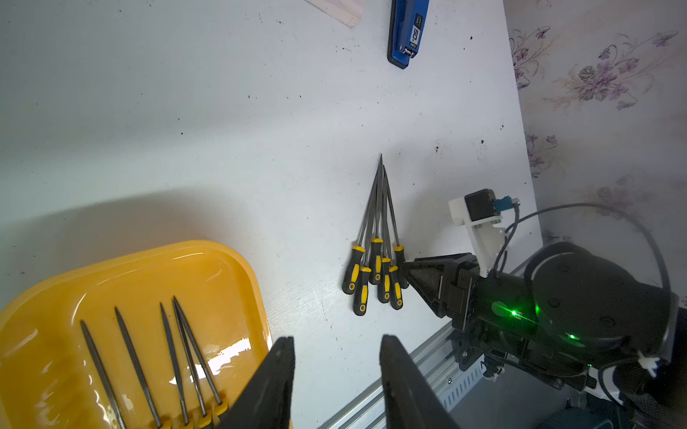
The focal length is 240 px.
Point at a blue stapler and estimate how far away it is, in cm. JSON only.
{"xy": [402, 48], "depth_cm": 34.7}
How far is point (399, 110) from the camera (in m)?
0.38
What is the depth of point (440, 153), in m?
0.42
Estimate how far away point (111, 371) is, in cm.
22.1
